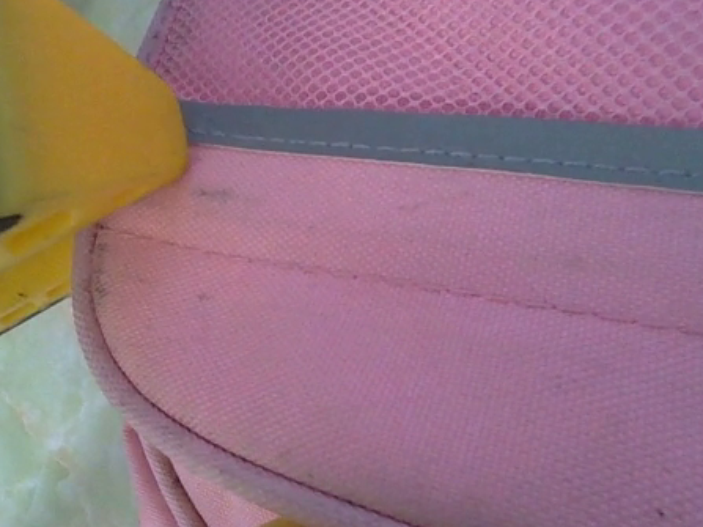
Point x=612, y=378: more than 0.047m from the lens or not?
Yes
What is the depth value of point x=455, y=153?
Around 0.091m
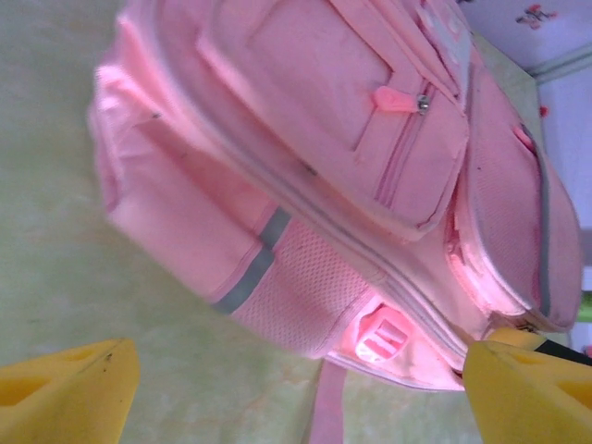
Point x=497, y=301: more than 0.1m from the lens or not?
Yes
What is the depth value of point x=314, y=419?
Around 0.272m
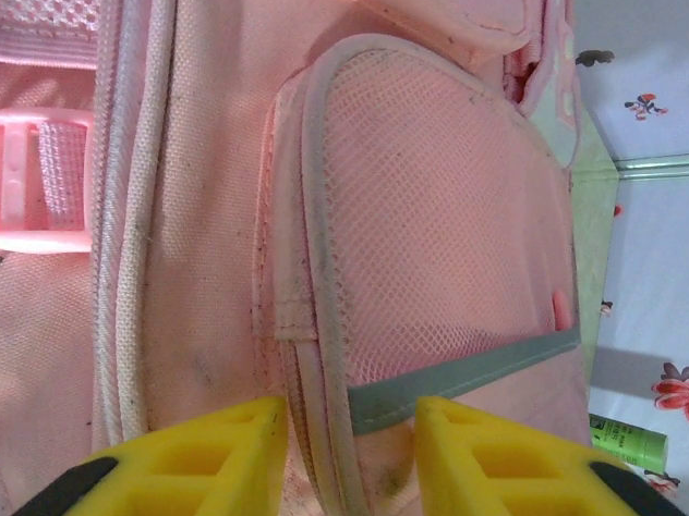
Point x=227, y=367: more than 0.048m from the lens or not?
Yes
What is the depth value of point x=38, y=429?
Around 0.106m
